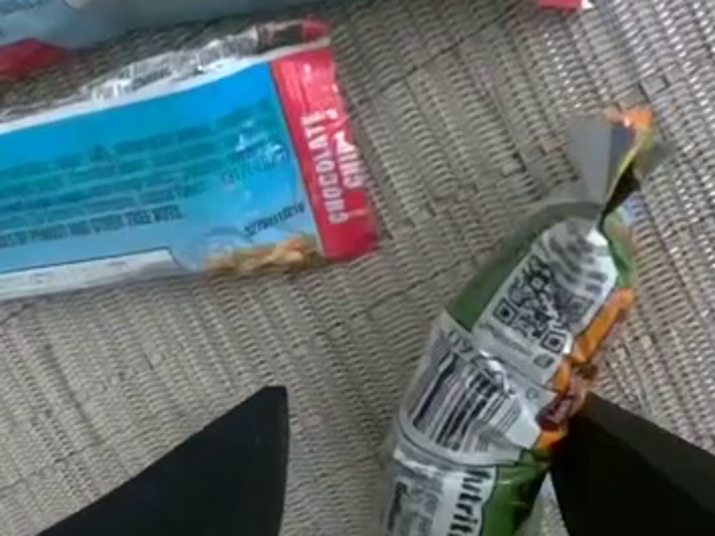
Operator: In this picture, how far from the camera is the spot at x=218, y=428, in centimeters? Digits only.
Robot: 8.6
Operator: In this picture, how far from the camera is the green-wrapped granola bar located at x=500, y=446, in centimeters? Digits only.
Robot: 8.3
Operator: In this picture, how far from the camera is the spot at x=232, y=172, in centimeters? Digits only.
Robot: 10.4
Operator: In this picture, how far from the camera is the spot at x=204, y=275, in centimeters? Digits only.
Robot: 11.0
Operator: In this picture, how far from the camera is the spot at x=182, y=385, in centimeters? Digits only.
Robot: 11.4
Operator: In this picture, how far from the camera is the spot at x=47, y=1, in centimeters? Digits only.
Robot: 10.5
